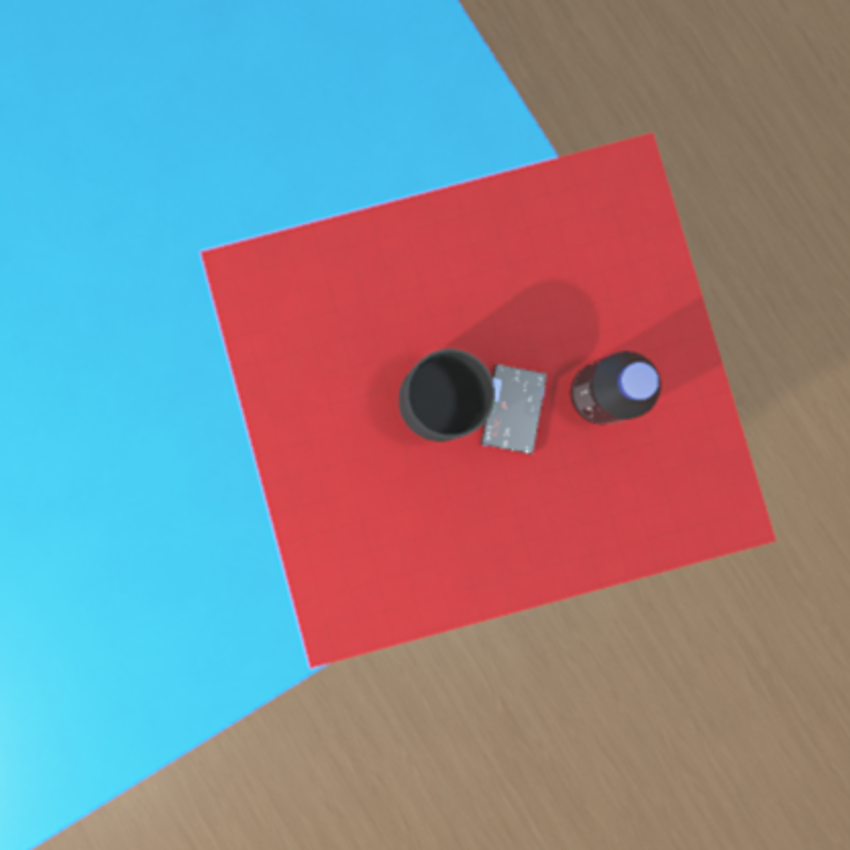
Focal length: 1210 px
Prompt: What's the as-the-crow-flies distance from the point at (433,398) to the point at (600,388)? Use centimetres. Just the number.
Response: 16.3

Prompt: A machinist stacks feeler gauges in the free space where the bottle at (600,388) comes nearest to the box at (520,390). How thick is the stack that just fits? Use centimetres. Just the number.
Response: 2.6

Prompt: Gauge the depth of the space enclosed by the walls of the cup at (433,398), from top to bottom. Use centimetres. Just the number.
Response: 7.9

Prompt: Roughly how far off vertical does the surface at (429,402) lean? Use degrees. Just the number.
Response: 90

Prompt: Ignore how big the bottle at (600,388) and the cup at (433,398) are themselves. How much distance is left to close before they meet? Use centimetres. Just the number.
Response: 8.3

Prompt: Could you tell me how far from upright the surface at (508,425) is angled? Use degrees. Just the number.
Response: 90

